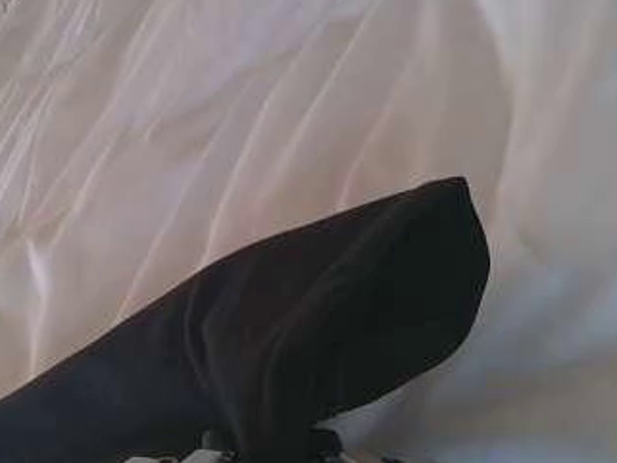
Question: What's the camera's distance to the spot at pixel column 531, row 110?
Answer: Around 0.256 meters.

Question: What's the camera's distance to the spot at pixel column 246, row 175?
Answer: It's 0.369 meters away.

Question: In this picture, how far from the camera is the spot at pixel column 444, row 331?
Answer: Depth: 0.201 meters.

